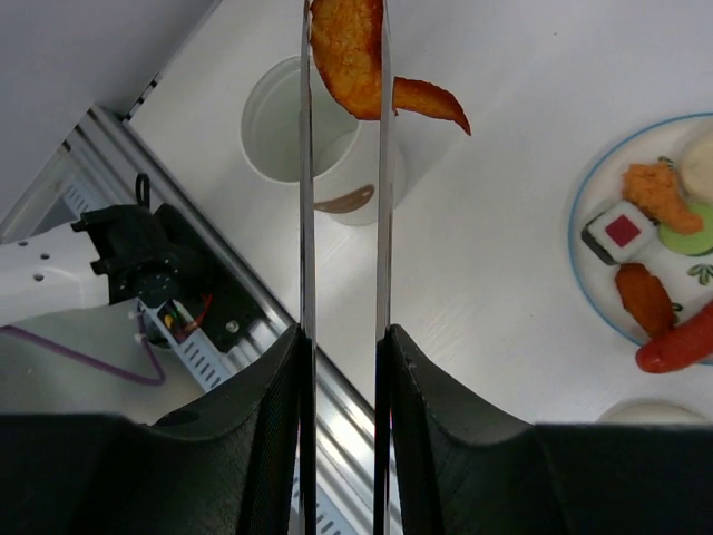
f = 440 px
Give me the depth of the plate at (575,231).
I'd say 15.1 inches.
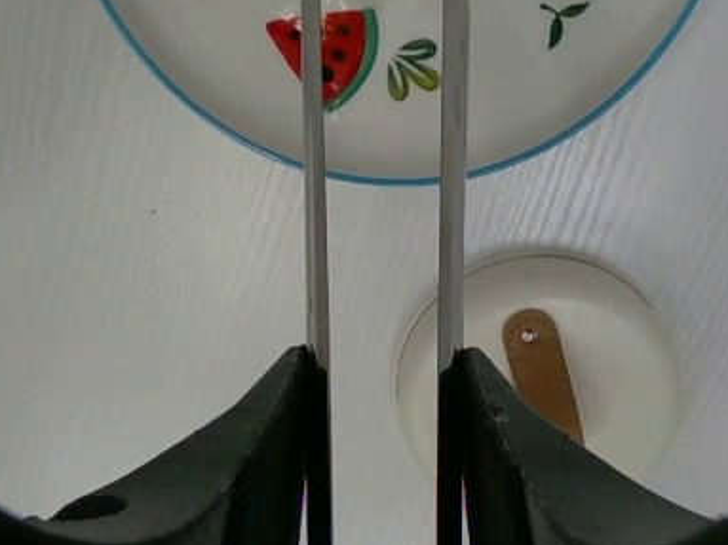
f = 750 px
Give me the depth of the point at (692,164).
I'd say 10.2 inches.
